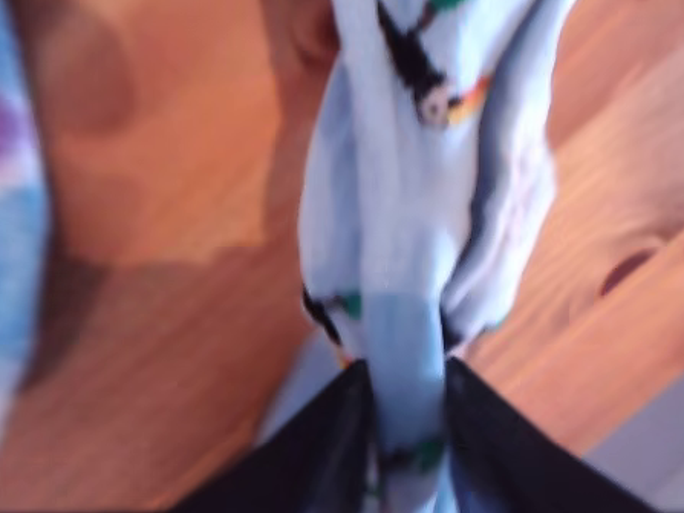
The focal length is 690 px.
<question>How much deeper does the spot at (86, 235) sit in the image than the spot at (493, 507)?</question>
<answer>2.2 inches farther.</answer>
<question>I'm trying to figure out if the spot at (83, 46) or the light blue bird-print sock @ (420, 163) is closer to the camera. Which?</question>
<answer>The closer one is the light blue bird-print sock @ (420, 163).</answer>
<question>If you measured straight from the spot at (493, 507) to the light blue bird-print sock @ (420, 163) with a ruler, what would you get?</question>
<answer>It's about 2.0 inches.</answer>
<question>Tell me: the spot at (97, 239) or the spot at (452, 69), which is nearer the camera?</question>
<answer>That's the spot at (452, 69).</answer>
<question>How far is the spot at (104, 411) from where the picture was taken?</question>
<answer>6.5 inches or so.</answer>
<question>If I drew a straight line from the spot at (104, 411) to the spot at (452, 69), how long would it be?</question>
<answer>Somewhere around 4.4 inches.</answer>
<question>please estimate depth for the spot at (32, 279)</question>
<answer>Roughly 5.8 inches from the viewpoint.</answer>
